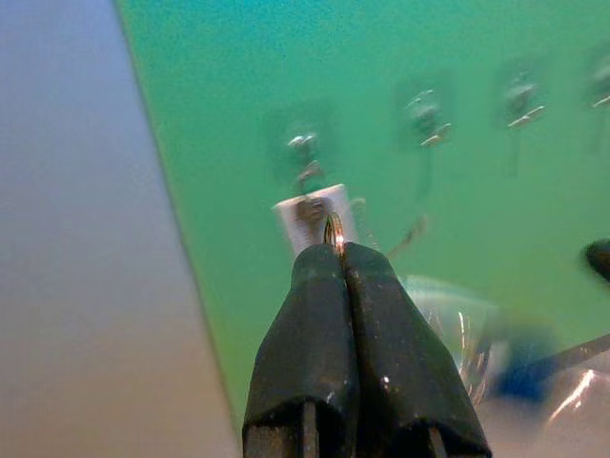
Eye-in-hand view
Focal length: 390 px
the point at (127, 357) z-depth: 0.25 m.
the point at (374, 58) or the point at (36, 97) farther away: The point at (374, 58).
the point at (475, 423) vs the point at (4, 35) closest: The point at (475, 423).
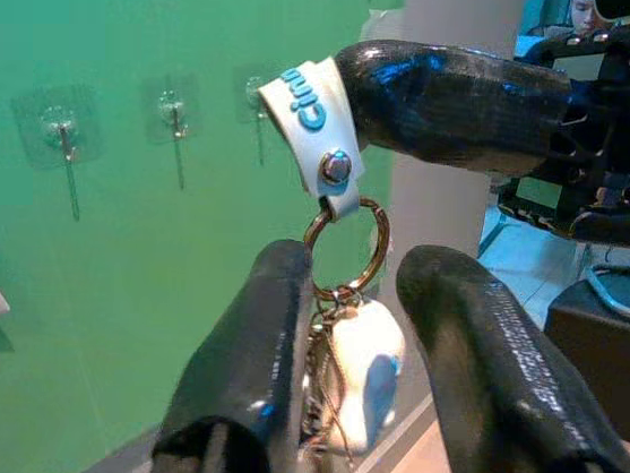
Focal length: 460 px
the point at (16, 16) z-depth: 0.32 m.
the point at (541, 89) or the point at (136, 94) farther away: The point at (136, 94).
the point at (109, 6) vs the point at (320, 76) closest: The point at (320, 76).
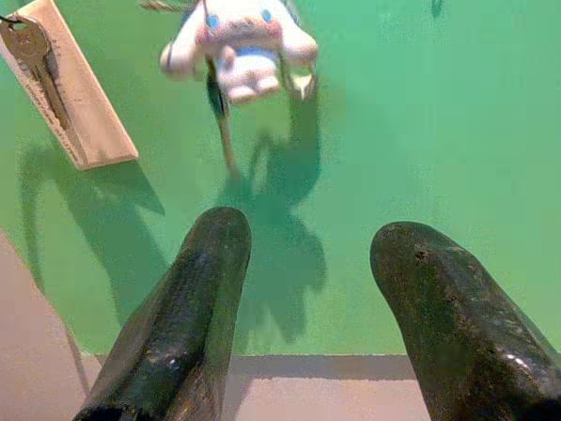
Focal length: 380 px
the point at (317, 163) z-depth: 0.22 m.
the point at (343, 92) or the point at (355, 406) farther away: The point at (355, 406).
the point at (334, 394) vs the point at (104, 233) closest: The point at (104, 233).
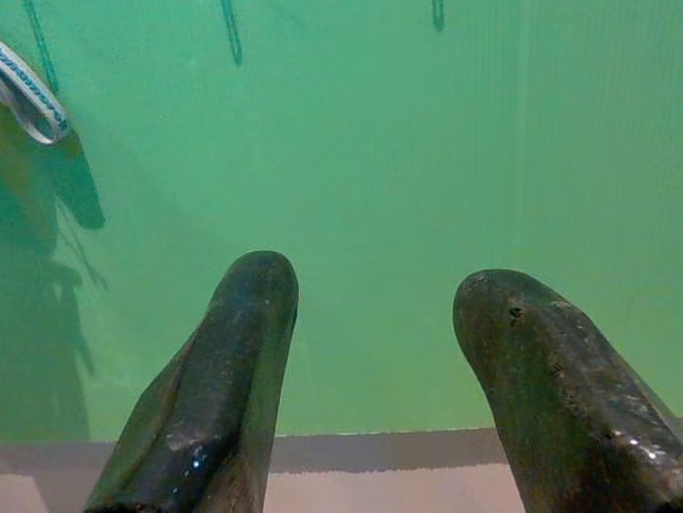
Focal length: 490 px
the point at (401, 47) z-depth: 0.22 m.
the point at (241, 315) or the point at (469, 355) farther away: The point at (469, 355).
the point at (275, 261) vs the point at (221, 322) closest: The point at (221, 322).
